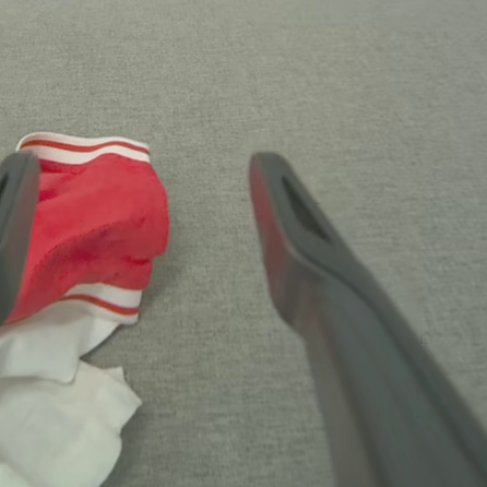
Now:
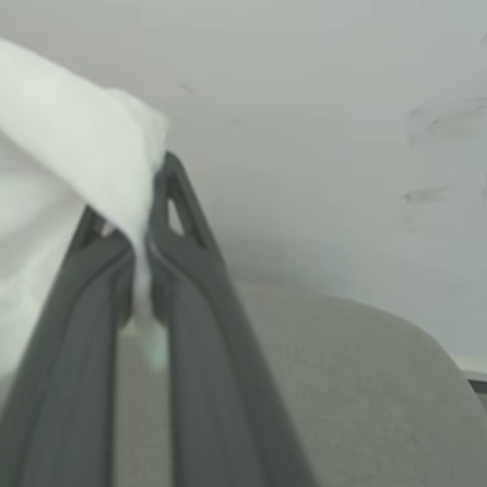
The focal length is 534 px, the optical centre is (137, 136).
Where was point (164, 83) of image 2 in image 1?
out of view
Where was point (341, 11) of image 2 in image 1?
out of view
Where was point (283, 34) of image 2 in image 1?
out of view
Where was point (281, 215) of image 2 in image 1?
out of view
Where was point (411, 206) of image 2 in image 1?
out of view
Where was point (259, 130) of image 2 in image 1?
out of view
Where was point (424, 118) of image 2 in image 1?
out of view
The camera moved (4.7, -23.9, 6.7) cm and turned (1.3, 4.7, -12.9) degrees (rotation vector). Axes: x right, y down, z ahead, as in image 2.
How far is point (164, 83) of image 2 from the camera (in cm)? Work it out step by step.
In image 1: out of view, so can't triangulate
Estimated depth: about 45.9 cm
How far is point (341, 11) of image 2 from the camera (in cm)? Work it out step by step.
In image 1: out of view, so can't triangulate
Estimated depth: about 41.0 cm
